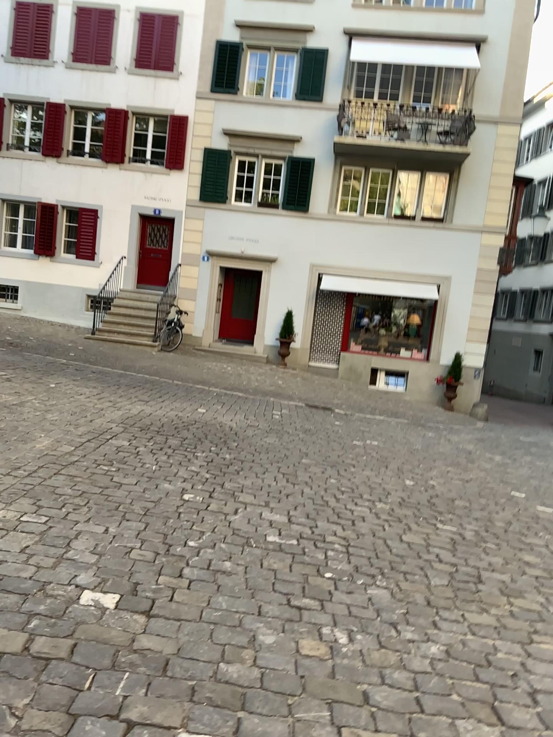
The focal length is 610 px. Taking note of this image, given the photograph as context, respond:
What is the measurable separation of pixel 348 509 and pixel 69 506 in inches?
76.3

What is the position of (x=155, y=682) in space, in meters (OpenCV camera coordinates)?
(-0.40, 1.09, 2.07)

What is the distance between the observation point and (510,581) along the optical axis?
3500mm

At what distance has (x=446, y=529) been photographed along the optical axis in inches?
170

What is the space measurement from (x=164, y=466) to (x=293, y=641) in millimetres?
2523

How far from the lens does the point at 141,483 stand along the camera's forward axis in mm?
4254

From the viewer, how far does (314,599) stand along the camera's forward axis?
2.87 metres

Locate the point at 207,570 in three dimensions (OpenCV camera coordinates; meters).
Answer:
(-0.33, 1.03, 3.01)

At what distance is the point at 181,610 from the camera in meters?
2.57

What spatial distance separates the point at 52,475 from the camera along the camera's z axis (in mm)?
4137

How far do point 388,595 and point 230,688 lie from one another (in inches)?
47.1

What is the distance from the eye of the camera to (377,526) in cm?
413

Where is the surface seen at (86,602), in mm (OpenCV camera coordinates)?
(-775, 989, 2512)

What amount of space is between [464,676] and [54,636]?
1.58m

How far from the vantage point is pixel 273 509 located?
13.6 ft

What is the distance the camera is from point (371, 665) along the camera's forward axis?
239 centimetres
